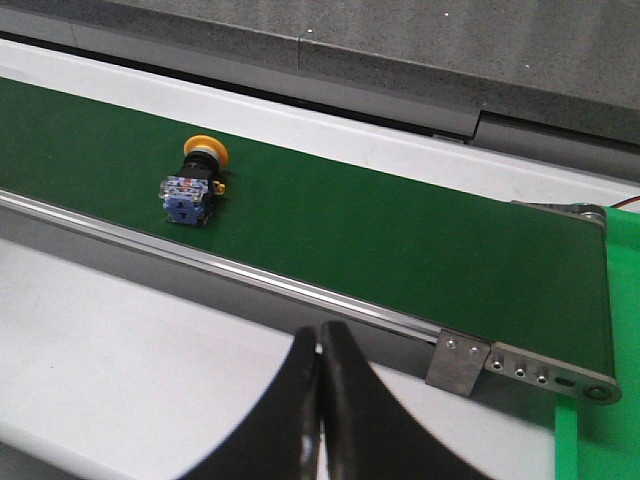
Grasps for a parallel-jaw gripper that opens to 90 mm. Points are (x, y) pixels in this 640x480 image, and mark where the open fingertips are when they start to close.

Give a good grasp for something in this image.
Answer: [[158, 218], [232, 160]]

